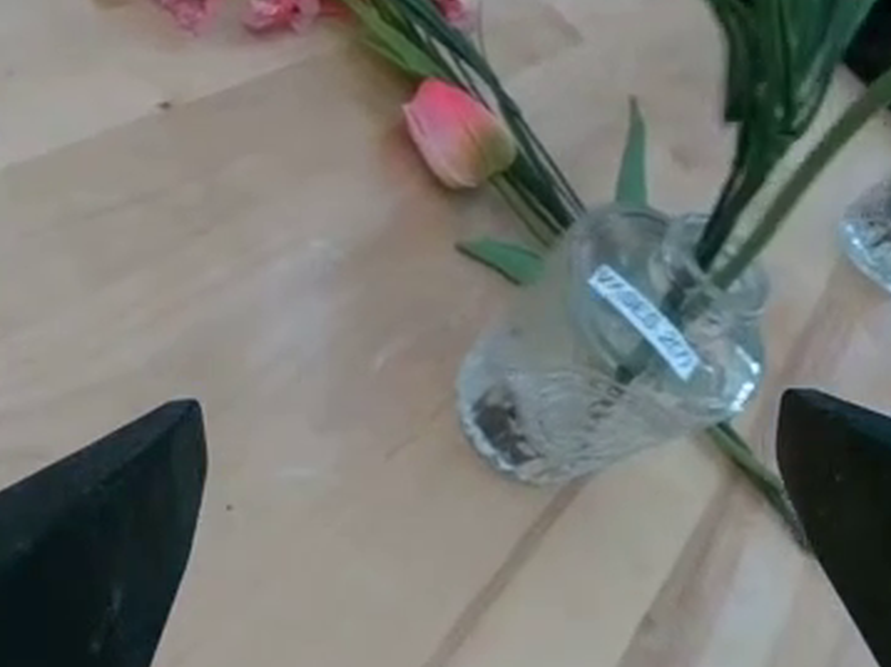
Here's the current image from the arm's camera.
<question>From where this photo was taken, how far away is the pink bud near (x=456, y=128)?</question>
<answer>12.3 inches.</answer>
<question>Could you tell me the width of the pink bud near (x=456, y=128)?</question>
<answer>1.7 inches.</answer>
